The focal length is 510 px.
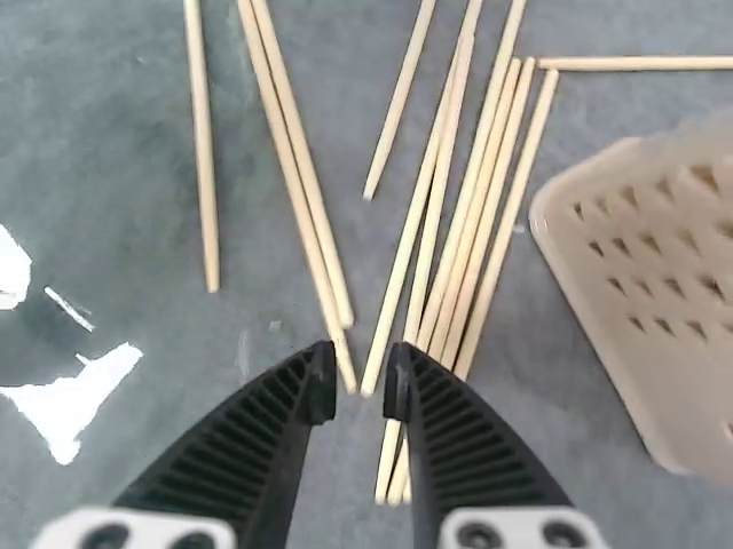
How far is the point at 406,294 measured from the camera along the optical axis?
0.22 m

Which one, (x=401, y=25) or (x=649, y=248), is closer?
(x=649, y=248)

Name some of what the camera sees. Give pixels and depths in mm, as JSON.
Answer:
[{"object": "basket", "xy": [641, 286], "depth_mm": 181}]

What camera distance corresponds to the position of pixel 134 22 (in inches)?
8.31

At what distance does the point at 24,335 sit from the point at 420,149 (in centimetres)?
17.5

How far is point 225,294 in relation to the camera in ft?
0.69

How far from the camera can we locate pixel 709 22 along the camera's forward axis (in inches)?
9.54

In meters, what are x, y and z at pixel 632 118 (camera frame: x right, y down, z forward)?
(0.116, -0.071, 0.235)

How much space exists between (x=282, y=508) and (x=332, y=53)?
187 mm

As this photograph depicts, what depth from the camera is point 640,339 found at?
199 millimetres

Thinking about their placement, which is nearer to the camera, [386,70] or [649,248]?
[649,248]

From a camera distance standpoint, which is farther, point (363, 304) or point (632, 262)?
point (363, 304)

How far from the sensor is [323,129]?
218 mm

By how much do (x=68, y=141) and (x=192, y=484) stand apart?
0.577 ft

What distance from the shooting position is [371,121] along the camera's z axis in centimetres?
22.1

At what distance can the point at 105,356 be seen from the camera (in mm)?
204

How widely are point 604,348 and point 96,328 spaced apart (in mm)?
210

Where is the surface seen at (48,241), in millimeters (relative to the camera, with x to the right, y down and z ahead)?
(-129, -13, 203)
